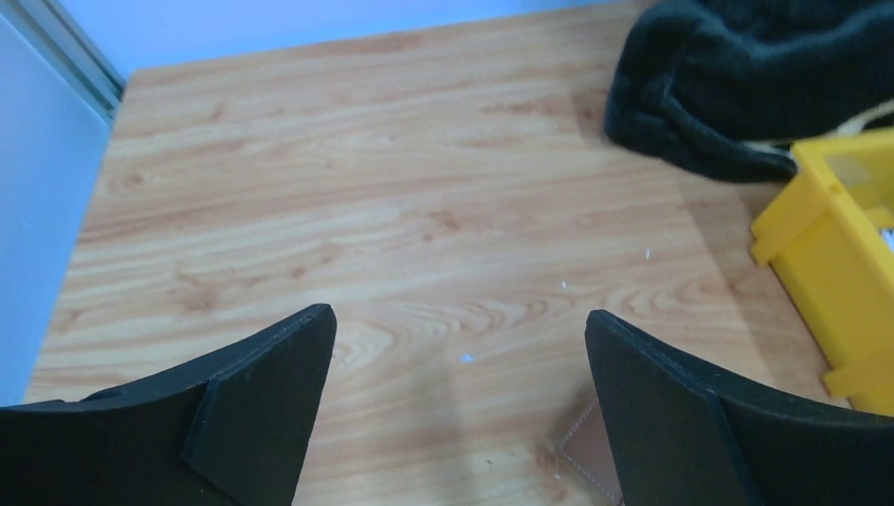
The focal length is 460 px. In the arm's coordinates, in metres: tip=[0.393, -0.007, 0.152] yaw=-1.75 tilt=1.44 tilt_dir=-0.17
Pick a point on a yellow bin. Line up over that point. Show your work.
Yellow bin: at (817, 229)
Going straight down, the gripper lands at: (474, 418)
Offset right in the image ≈ 0.197 m
Offset up in the image ≈ 0.091 m
Image right, in the arm's axes = (cos(yaw), sin(yaw)) = (cos(-1.75), sin(-1.75)) = (-0.178, -0.984)
Image up, in the arm's axes = (-sin(yaw), cos(yaw)) = (0.984, -0.178)
Move = offset right × image right + offset up × image up = 0.197 × (-0.178, -0.984) + 0.091 × (0.984, -0.178) = (0.054, -0.210) m
Goal = tip + move = (0.393, -0.007) + (0.054, -0.210) = (0.447, -0.217) m
Distance to move = √(0.054² + (-0.210)²) = 0.217 m
Lined up to begin with (within 0.02 m)? 0.217 ≥ 0.02, so no
